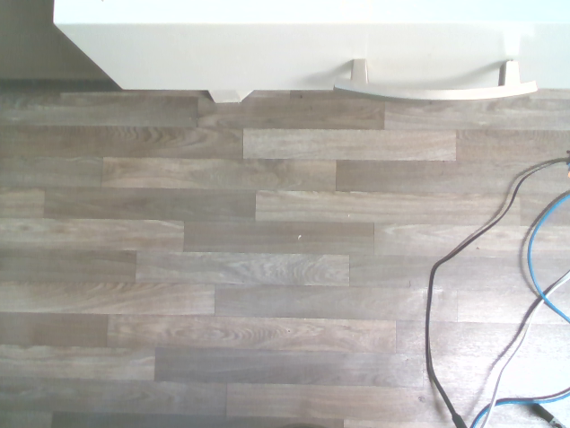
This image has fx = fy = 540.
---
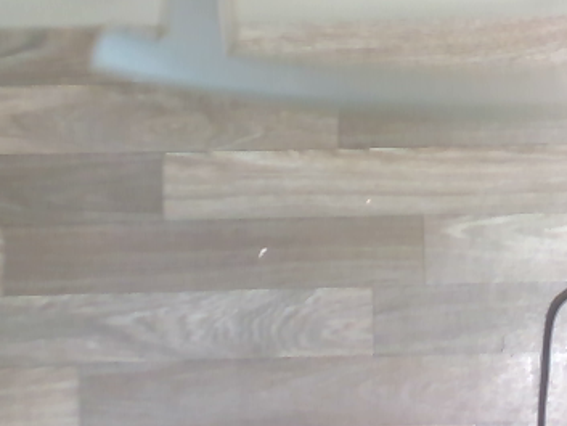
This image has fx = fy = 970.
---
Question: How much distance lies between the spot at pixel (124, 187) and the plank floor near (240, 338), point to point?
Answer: 17.8 centimeters

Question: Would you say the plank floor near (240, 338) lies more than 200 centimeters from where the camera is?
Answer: no

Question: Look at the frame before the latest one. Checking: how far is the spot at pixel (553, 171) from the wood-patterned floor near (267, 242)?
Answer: 58.8 centimeters

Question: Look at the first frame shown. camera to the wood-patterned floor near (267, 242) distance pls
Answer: 111.5 centimeters

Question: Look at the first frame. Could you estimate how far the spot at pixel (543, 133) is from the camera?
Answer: 110.1 centimeters

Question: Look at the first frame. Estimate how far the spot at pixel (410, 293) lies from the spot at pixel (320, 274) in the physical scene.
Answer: 18.5 centimeters

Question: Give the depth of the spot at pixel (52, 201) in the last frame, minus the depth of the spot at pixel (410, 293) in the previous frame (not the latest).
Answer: -16.8 centimeters

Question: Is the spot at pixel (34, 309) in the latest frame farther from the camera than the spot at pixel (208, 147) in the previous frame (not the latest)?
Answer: no

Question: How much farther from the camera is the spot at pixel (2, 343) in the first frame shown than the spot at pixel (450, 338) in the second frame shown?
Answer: 21.3 centimeters

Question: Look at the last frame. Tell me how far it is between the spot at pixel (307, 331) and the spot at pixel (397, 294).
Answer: 9.1 centimeters

